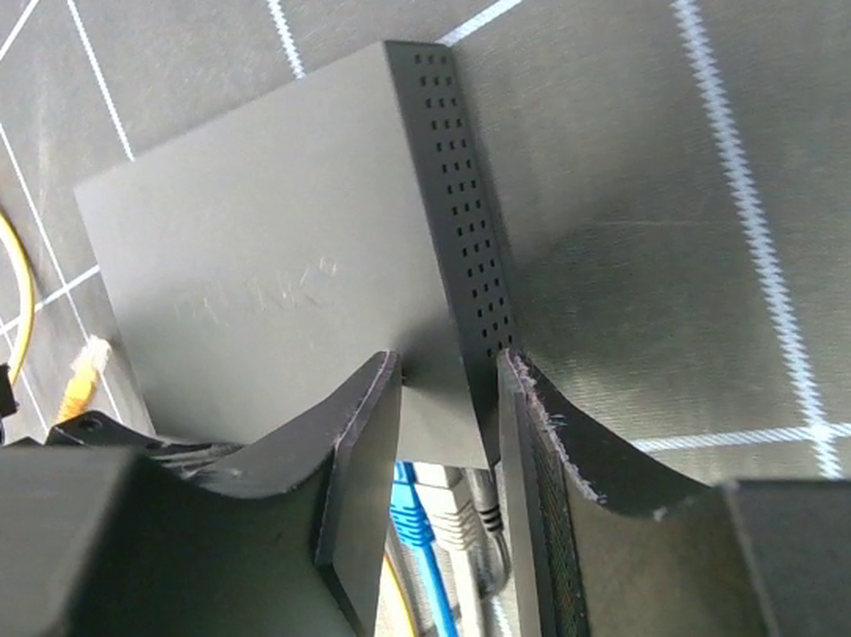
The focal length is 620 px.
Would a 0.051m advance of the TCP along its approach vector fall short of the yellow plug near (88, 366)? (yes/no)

Yes.

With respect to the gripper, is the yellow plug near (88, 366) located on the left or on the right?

Left.

